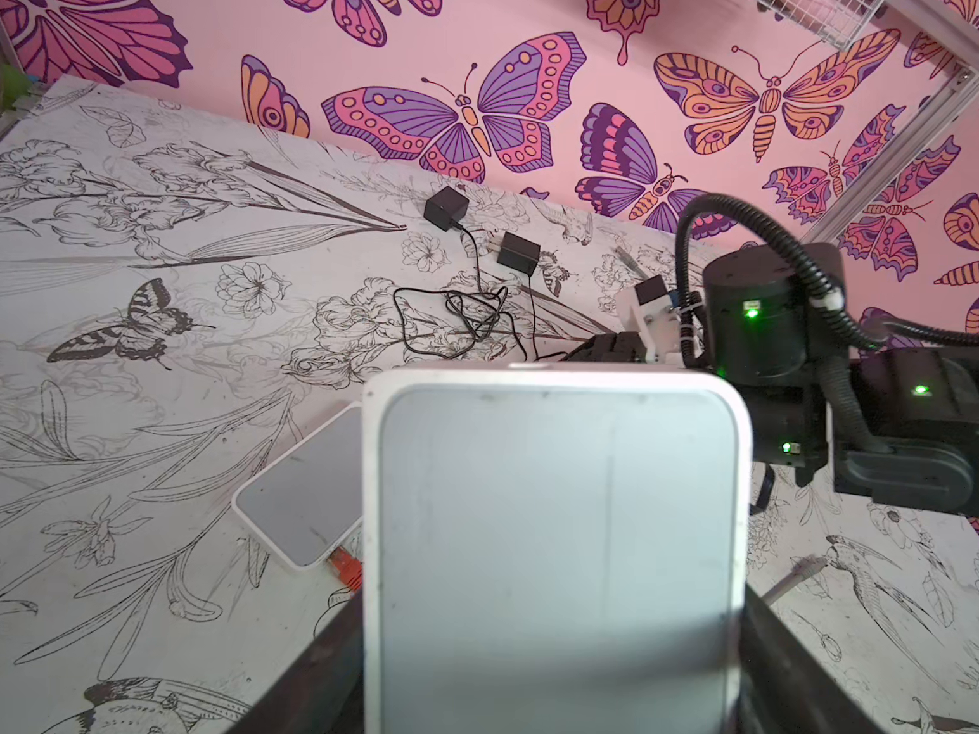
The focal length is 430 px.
**how much to move the arm left or right and up or down so it lines up with the white switch at <554, 547>
In mm, please. Spell it out.**
right: one millimetre / up: twenty-five millimetres

**Tell me the along-axis distance from the gripper's tips to the orange plug at <345, 568>. In mm, please. Spell it out.**
one hundred thirty-four millimetres

**Gripper needs to go left or right to reach the orange plug at <345, 568>?**
left

